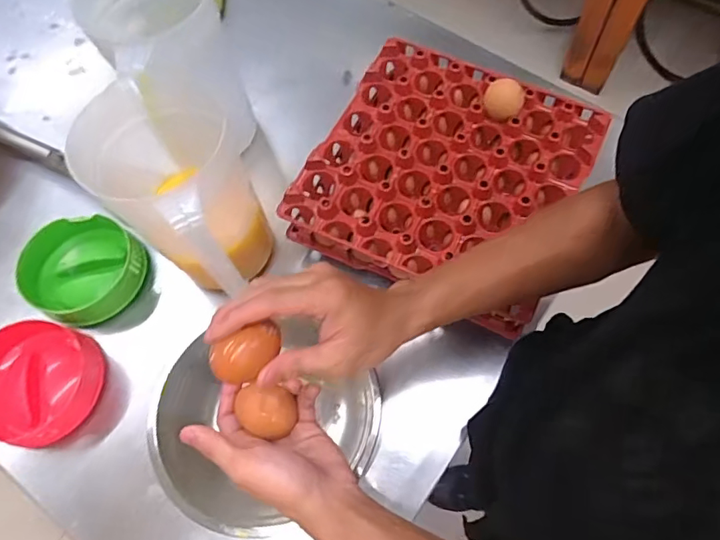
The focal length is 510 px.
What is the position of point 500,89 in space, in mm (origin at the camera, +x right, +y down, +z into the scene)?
(160, -205, 570)

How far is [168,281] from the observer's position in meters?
0.65

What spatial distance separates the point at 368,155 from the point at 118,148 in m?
0.31

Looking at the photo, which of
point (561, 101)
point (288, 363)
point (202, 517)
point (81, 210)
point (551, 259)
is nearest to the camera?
point (288, 363)

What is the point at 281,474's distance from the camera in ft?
1.18

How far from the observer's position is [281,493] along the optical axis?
1.180ft

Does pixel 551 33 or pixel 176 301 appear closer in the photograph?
pixel 176 301

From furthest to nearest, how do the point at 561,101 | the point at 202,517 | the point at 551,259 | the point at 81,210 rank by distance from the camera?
the point at 81,210 → the point at 561,101 → the point at 202,517 → the point at 551,259

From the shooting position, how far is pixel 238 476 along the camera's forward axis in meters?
0.36

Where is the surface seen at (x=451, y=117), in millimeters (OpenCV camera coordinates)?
(109, -181, 597)

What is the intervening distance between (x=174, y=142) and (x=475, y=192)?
31.9 centimetres

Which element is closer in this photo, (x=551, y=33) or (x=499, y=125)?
(x=499, y=125)

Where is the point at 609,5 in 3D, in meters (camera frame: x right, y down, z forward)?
(0.842, -0.895, 1.667)

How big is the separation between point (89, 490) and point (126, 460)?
40mm

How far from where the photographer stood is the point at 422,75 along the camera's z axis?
2.040ft

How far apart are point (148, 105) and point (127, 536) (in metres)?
0.42

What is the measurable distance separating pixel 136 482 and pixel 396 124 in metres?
0.47

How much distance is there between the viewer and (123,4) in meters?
0.60

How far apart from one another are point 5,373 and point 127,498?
0.619ft

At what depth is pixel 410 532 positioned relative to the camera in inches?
14.29

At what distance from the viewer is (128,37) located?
2.067 ft

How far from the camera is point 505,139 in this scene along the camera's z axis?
0.58 metres
